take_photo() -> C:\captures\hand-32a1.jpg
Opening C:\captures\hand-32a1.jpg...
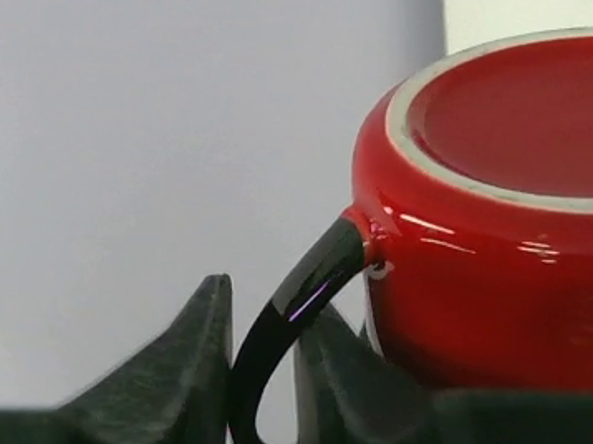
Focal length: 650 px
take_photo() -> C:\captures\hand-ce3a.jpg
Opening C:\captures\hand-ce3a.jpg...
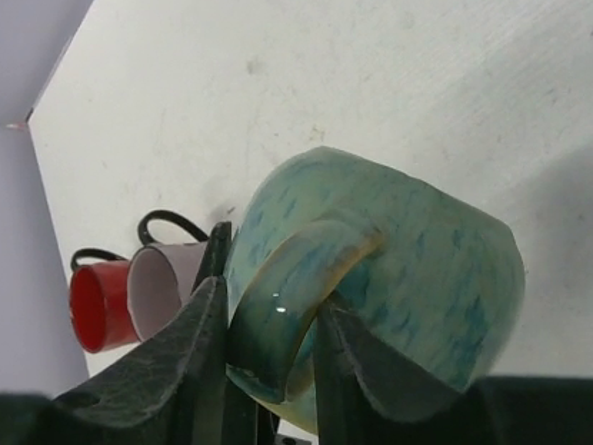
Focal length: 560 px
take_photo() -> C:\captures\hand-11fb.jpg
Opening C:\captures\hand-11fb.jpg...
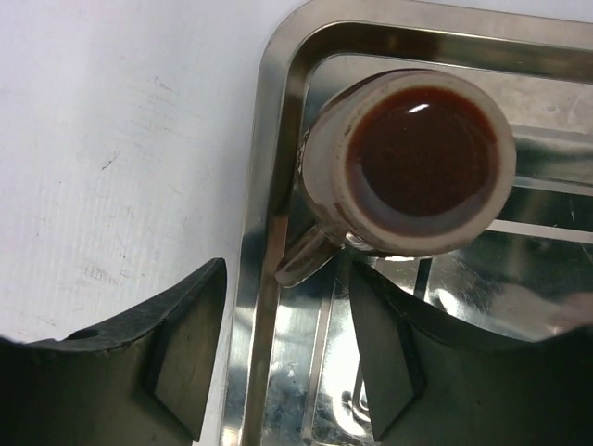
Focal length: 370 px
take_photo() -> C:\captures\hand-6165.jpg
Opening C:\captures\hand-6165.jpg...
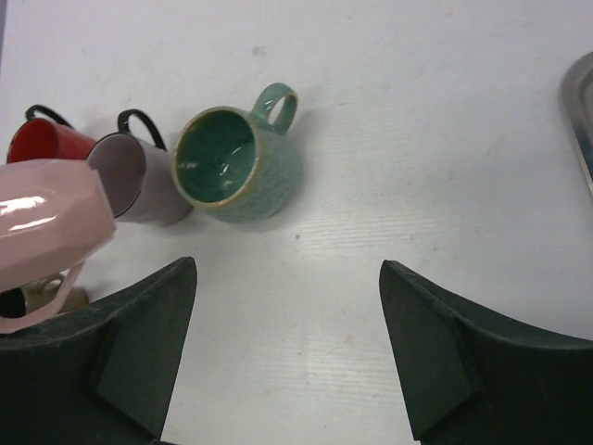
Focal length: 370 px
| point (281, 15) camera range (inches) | 16.3 |
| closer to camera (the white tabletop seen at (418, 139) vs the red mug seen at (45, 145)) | white tabletop |
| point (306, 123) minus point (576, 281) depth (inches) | 4.0 |
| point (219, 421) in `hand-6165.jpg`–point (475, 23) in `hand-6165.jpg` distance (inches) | 18.2 |
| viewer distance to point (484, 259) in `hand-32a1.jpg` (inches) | 4.6 |
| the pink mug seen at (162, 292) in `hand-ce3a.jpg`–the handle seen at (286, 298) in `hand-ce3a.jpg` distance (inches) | 15.4 |
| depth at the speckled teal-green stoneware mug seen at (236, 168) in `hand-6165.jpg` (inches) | 15.8 |
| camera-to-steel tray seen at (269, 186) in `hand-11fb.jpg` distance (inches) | 6.4 |
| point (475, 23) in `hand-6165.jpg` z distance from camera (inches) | 13.2 |
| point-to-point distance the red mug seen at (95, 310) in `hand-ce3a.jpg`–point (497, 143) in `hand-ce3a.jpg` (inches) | 17.0 |
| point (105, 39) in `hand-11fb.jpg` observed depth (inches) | 6.5 |
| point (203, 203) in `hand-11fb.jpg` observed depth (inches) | 6.8 |
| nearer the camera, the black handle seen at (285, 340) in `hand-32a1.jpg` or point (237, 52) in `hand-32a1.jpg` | black handle seen at (285, 340) in `hand-32a1.jpg` |
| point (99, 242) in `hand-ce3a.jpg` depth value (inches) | 28.1 |
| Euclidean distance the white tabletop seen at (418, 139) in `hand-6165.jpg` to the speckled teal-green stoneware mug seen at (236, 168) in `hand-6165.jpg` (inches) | 7.5 |
